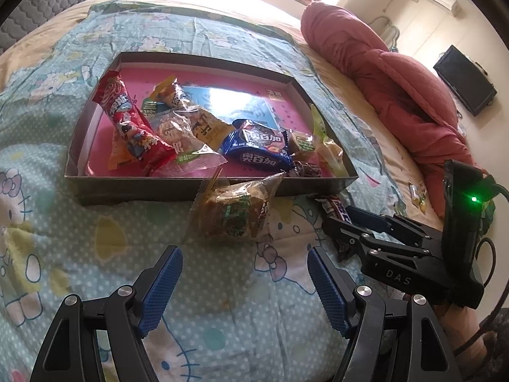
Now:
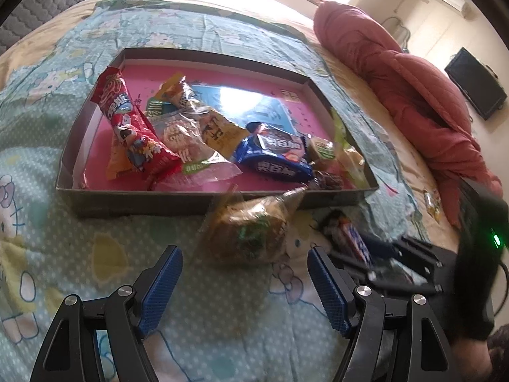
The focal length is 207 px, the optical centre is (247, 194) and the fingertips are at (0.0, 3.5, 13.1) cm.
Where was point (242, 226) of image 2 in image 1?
[227, 204]
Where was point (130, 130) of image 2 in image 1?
[130, 126]
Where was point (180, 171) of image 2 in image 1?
[174, 160]
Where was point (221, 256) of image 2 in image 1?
[210, 233]
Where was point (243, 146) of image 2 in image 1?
[229, 140]
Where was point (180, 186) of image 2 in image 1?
[174, 173]
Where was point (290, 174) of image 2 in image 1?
[271, 164]
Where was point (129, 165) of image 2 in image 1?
[129, 156]
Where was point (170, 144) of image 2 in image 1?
[165, 137]
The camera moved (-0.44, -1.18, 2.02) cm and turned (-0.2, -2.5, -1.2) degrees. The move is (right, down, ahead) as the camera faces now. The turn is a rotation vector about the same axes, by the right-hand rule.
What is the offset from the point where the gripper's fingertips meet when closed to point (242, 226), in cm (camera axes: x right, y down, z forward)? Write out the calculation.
Same point in image 1: (227, 204)
Lens distortion: small
Corrected for the turn = (227, 204) rotated by (0.2, 2.5, 1.2) degrees = (236, 203)
Parallax in y = 203 - 226 = -23 px
Pixels from centre = 203 - 194 = 9 px
Depth = (focal length * move down - pixels from centre * move ahead) / parallax = (207 * (-1.18) - 9 * 2.02) / (-23) = (-244.26 - 18.18) / (-23) = -262.44 / (-23) = 11.4 cm
Right of the camera = (x - centre x) * depth / focal length = (242 - 247) * 11.4 / 207 = -0.3 cm
Down from the camera = (y - centre y) * depth / focal length = (226 - 194) * 11.4 / 207 = 1.8 cm
From the fingertips = (right, down, depth) - fingertips = (-0.3, 1.8, 11.4) - (0.0, 3.5, 13.1) = (-0.3, -1.7, -1.7) cm
Between the fingers? no
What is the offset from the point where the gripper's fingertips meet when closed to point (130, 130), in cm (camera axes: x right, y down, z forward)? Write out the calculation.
Same point in image 1: (130, 126)
Lens distortion: too large to triangulate
Estimated depth ~ 11.4 cm
Right of the camera ~ -7.5 cm
Down from the camera ~ -4.2 cm
From the fingertips = (right, down, depth) - fingertips = (-7.5, -4.2, 11.4) - (0.0, 3.5, 13.1) = (-7.5, -7.7, -1.7) cm
Between the fingers? no
